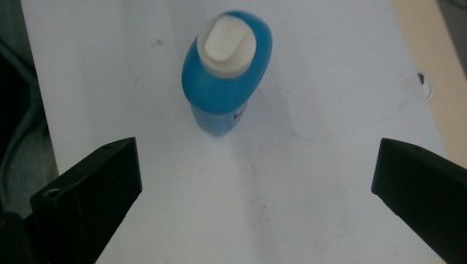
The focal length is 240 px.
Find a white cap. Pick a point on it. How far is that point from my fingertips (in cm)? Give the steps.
Where the fingertips would meet: at (252, 145), depth ≈ 11.2 cm
White cap: at (226, 42), depth ≈ 13.3 cm
Ahead = object depth - fingertip depth = 13.3 - 11.2 = 2.1 cm
Right of the fingertips ≈ -1.3 cm
Down from the fingertips ≈ -5.6 cm
Straight-line distance = sqrt(ahead^2 + right^2 + down^2) = sqrt(2.1^2 + (-1.3)^2 + (-5.6)^2) = 6.1 cm
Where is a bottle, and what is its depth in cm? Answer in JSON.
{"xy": [226, 63], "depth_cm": 13.3}
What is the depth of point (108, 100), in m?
0.317
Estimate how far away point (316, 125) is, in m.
0.327
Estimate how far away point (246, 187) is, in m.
0.308
